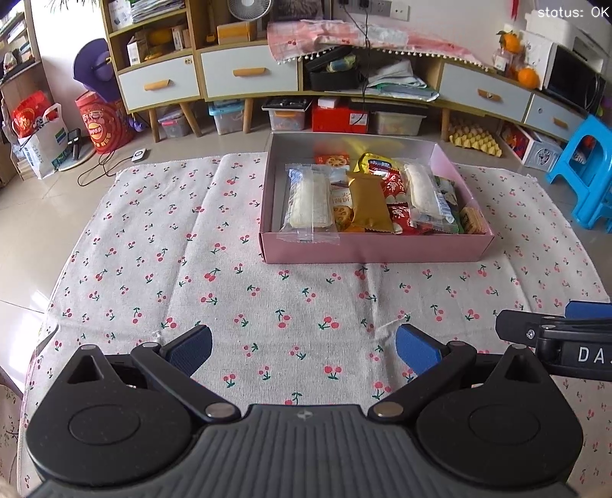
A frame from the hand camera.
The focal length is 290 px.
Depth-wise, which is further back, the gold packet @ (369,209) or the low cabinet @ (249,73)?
low cabinet

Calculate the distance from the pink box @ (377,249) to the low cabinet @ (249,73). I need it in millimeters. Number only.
947

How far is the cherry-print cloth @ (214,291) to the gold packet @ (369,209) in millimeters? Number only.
168

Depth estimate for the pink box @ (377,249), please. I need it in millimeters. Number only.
270

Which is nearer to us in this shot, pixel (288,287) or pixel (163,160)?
pixel (288,287)

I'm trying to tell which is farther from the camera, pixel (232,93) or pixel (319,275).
pixel (232,93)

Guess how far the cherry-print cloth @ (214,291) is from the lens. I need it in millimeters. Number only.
270

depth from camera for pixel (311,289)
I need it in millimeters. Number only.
268

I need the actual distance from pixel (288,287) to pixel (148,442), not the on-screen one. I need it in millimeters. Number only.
228

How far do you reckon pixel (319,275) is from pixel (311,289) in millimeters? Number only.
19

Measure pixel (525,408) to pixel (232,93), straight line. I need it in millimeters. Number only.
1172

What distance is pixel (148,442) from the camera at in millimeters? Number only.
43

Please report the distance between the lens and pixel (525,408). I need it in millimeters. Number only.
47

